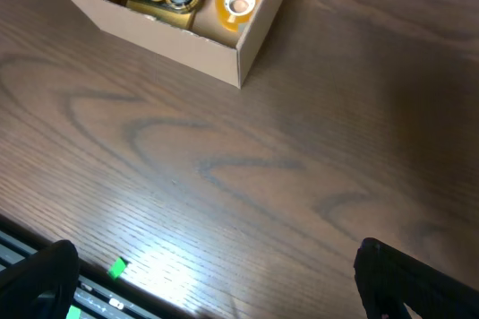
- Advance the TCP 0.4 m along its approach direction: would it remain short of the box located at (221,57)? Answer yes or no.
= No
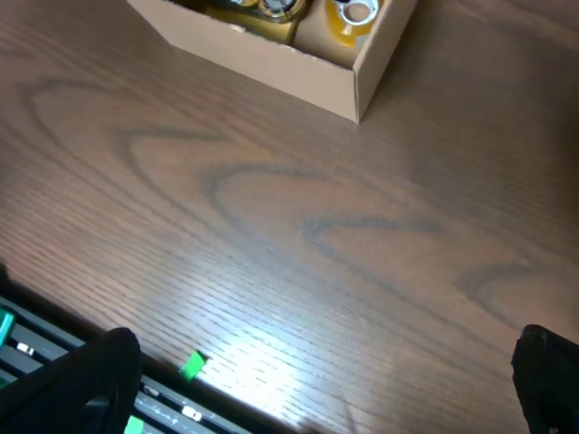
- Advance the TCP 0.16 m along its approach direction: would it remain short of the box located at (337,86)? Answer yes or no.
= Yes
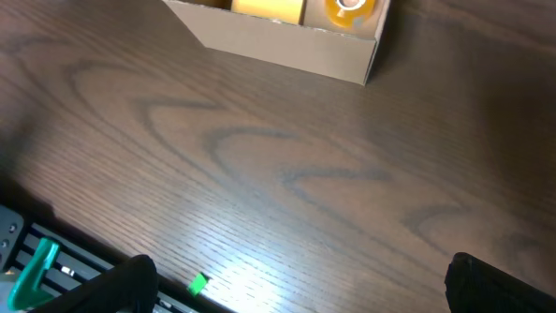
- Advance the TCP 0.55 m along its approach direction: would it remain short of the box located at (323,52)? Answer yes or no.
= No
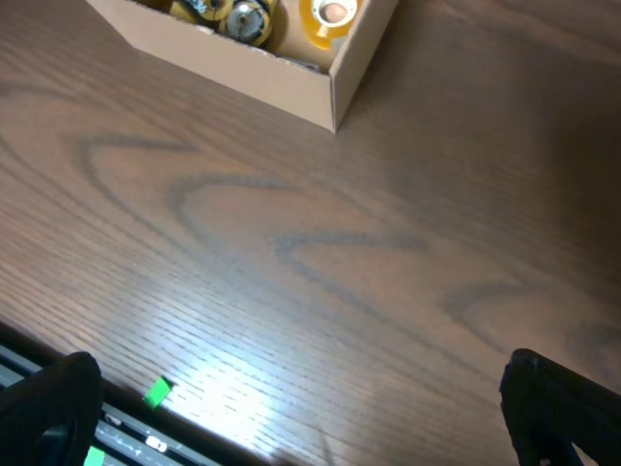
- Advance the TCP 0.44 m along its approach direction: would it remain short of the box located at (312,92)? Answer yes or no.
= No
